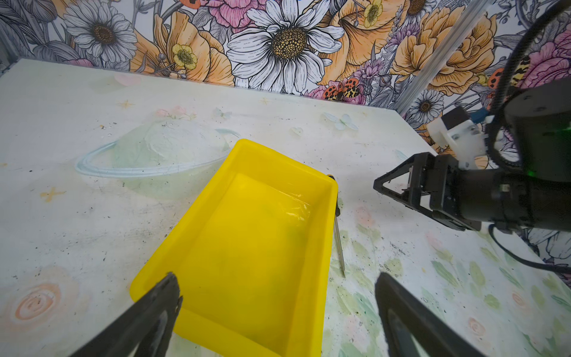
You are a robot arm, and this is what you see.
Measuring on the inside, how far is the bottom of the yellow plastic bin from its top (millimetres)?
71 millimeters.
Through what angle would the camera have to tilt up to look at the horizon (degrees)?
45 degrees.
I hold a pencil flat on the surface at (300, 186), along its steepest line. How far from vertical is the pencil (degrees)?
1 degree.
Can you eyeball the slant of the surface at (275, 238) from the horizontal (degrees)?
3 degrees.
